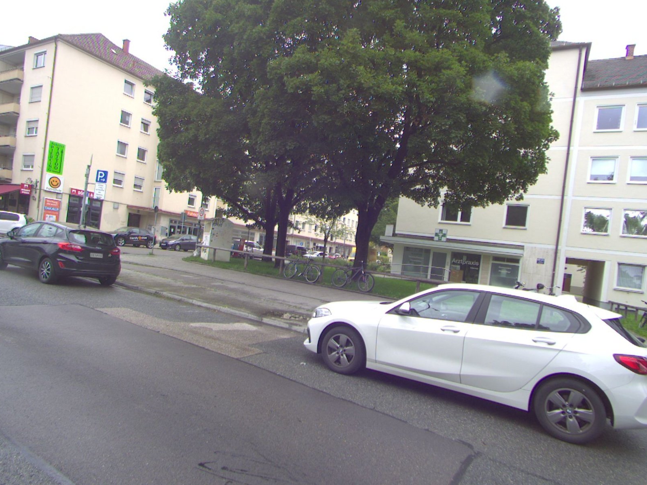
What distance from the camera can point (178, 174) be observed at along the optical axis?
17.7 m

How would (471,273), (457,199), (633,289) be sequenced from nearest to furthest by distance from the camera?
(457,199) < (633,289) < (471,273)

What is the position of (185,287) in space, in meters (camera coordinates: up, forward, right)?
(-1.25, 11.48, -4.01)

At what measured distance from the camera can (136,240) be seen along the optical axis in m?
30.1

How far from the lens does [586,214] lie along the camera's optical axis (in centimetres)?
2402

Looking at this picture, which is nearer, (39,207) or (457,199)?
(457,199)

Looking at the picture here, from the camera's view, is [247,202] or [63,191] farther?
[63,191]

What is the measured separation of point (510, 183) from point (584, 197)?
11800 millimetres

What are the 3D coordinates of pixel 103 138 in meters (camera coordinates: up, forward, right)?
(8.86, 35.23, -19.44)

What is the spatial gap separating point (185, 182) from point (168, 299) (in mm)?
13274

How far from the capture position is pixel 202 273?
14669mm

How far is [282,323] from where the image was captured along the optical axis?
1187 inches

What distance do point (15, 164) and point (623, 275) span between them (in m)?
45.4

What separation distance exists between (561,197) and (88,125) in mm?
36412

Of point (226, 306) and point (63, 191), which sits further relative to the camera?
point (63, 191)

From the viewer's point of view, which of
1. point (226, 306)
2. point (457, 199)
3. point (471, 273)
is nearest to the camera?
point (226, 306)

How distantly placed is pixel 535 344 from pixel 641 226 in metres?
24.2

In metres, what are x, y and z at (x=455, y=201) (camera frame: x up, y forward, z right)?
(1.79, 18.30, 5.99)

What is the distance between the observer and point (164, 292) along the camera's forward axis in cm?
1019

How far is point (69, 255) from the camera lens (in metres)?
9.30

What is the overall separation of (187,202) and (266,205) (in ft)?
66.4

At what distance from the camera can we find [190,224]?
140 feet

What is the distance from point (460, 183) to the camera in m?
20.2
